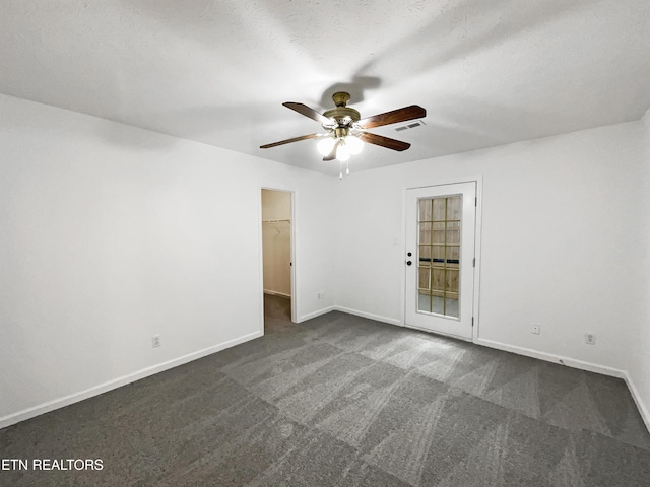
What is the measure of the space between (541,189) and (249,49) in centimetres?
312

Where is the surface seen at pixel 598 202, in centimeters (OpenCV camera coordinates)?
(263, -40, 269)

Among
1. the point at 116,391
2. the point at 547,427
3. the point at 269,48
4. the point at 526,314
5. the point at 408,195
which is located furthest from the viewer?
the point at 408,195

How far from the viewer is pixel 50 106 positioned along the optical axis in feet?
7.18

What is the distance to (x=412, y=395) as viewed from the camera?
95.3 inches

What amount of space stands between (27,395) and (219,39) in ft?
9.47

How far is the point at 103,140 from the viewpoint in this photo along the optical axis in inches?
96.3

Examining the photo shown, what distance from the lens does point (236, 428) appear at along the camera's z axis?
2.02 meters

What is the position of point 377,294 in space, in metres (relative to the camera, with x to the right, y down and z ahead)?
(0.83, 0.81, 4.43)

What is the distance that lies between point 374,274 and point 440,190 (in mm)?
1591

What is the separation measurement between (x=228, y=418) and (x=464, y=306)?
294 centimetres

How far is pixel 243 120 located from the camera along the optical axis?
8.11ft

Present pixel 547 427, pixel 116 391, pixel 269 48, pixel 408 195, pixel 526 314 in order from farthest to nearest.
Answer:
pixel 408 195
pixel 526 314
pixel 116 391
pixel 547 427
pixel 269 48

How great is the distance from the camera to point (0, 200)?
6.62ft

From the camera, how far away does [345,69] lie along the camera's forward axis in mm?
1717

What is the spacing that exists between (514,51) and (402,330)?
335 centimetres

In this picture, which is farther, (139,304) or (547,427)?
(139,304)

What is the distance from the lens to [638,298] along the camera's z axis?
8.15ft

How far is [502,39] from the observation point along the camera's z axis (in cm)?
145

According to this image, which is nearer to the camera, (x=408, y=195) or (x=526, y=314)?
(x=526, y=314)

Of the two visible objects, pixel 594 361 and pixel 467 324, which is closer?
pixel 594 361

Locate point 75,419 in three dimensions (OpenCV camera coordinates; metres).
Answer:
(-1.89, 1.33, 2.12)

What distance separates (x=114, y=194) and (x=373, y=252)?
10.9 feet
